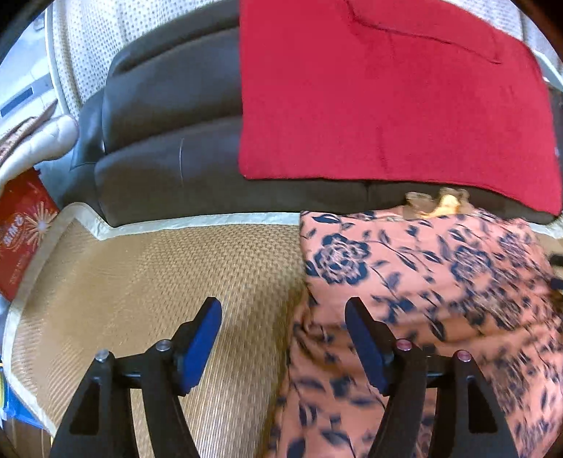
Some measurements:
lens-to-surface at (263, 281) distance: 27.5 cm
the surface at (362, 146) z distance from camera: 35.8 cm
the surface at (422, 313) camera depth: 19.1 cm
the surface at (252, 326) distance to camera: 23.0 cm
